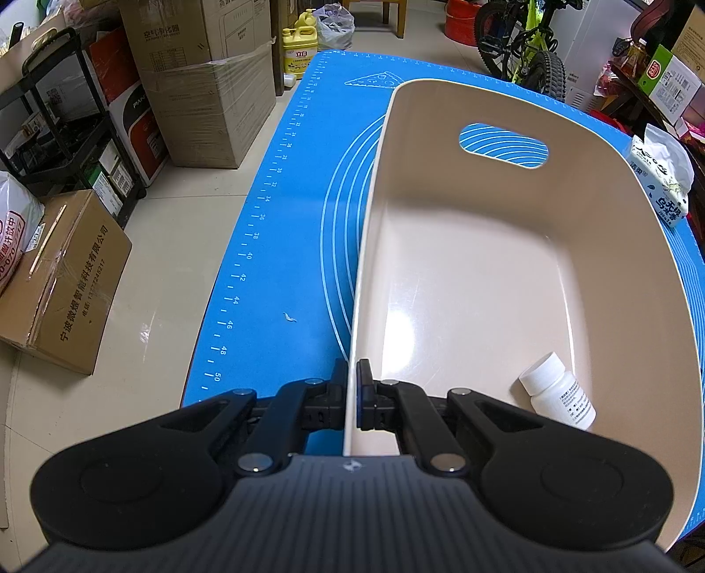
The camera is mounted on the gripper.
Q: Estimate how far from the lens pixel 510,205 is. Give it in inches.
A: 11.2 inches
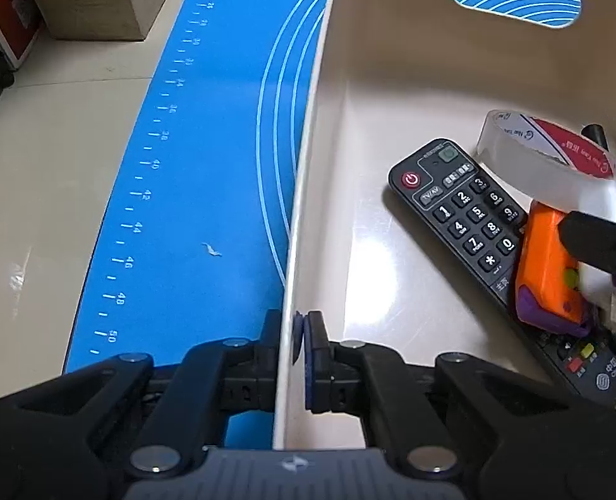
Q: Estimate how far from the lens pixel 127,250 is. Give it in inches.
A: 9.9 inches
